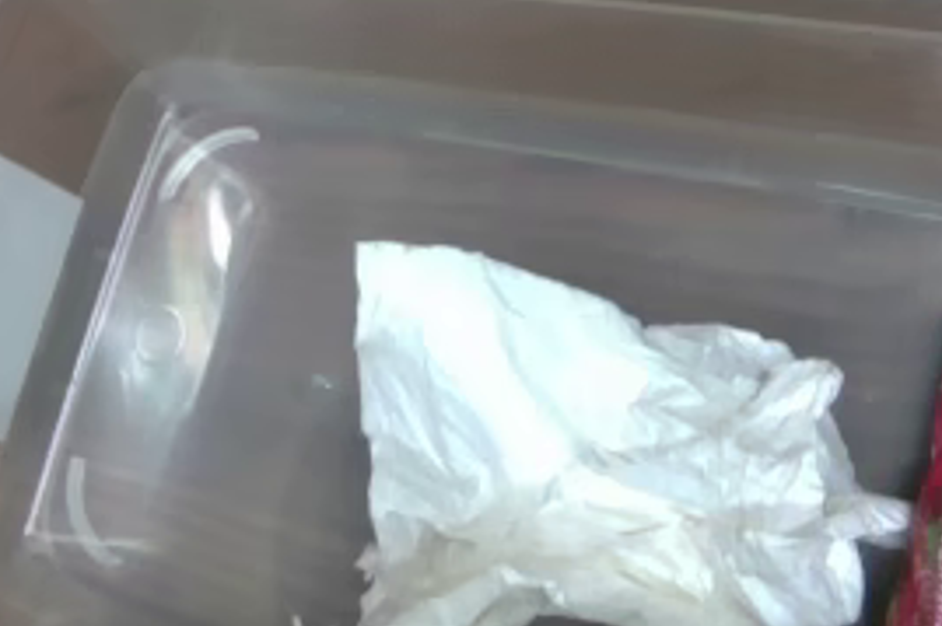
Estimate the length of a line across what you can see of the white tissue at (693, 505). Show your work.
Real span: about 12.2 cm
Edge pixels: (372, 486), (903, 518)
Apparent span = sqrt((903 - 372)^2 + (518 - 486)^2) = 532 px
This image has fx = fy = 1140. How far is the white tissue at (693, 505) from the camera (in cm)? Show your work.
Distance = focal length * real span / apparent span = 1140 * 12.2 / 532 = 26.1 cm
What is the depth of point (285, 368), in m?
0.353
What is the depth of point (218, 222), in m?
0.374
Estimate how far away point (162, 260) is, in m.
0.376
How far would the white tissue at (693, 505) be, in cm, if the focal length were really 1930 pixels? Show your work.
Distance = focal length * real span / apparent span = 1930 * 12.2 / 532 = 44.3 cm
